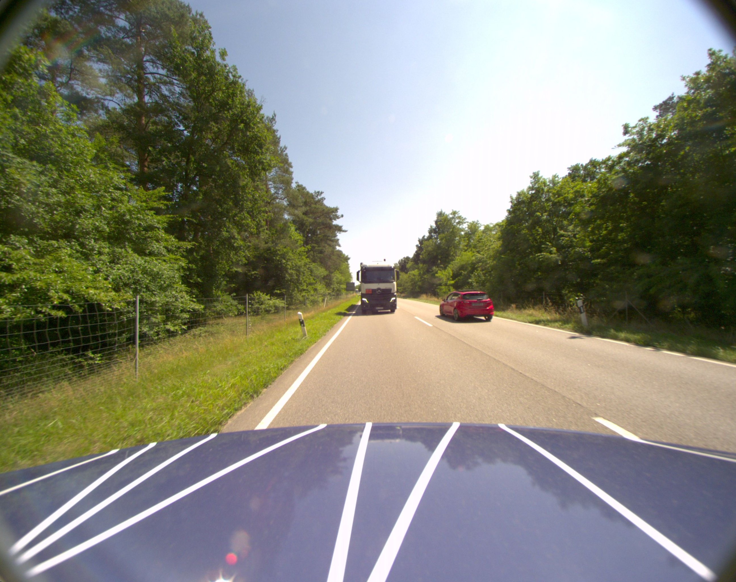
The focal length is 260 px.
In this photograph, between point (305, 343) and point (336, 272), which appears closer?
point (305, 343)

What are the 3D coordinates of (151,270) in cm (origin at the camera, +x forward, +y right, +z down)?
(850, -718, -78)

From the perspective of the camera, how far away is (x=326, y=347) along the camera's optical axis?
7.97 meters

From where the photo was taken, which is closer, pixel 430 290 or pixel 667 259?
pixel 667 259

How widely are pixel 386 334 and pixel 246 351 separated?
4.87 meters

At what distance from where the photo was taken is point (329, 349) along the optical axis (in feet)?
25.2

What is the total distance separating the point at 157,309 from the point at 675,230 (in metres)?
17.7

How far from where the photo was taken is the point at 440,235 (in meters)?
55.9

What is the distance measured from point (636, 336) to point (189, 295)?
1784 cm

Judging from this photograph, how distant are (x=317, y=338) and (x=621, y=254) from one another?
50.0ft

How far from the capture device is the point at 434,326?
11725mm

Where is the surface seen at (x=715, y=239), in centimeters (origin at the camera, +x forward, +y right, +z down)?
(990, 1327, -209)

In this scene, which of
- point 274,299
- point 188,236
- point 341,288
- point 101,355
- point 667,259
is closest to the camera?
point 101,355

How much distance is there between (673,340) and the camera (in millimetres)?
7238

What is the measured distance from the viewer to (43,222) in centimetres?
642

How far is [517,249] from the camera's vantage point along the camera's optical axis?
70.3ft

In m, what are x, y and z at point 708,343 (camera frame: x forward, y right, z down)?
(6.83, 8.97, 1.30)

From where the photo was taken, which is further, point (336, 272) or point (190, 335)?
point (336, 272)

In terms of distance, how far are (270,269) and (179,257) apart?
12775 millimetres

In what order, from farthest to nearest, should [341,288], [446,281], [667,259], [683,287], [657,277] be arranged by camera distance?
[341,288]
[446,281]
[667,259]
[657,277]
[683,287]

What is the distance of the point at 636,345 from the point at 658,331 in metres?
2.66

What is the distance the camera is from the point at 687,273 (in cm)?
825

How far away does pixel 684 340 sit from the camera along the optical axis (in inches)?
295
